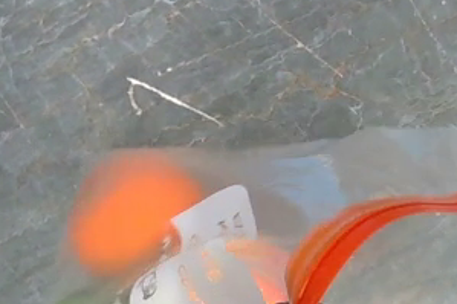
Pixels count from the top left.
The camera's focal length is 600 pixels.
How about the orange fruit at pixel 127,200, does it exceed 10 cm across? No
